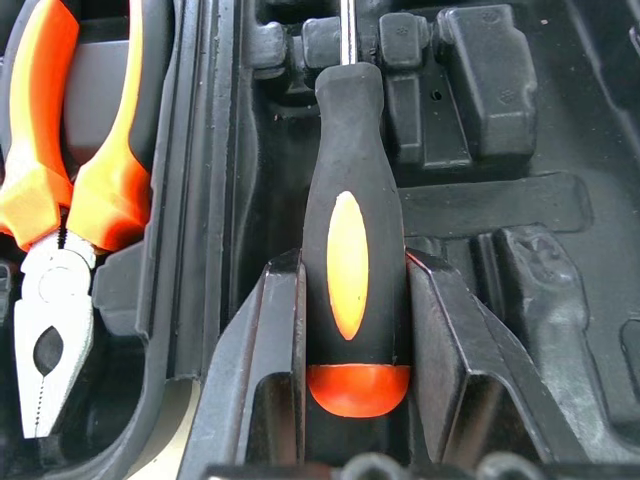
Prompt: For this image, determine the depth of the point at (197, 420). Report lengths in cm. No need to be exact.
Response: 5

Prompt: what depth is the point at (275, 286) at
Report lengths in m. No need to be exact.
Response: 0.07

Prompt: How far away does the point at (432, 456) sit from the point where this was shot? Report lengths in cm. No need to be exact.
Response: 7

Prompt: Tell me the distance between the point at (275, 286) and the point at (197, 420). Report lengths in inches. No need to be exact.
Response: 1

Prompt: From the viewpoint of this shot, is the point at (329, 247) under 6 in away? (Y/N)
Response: Y

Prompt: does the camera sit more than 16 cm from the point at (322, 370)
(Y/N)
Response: N

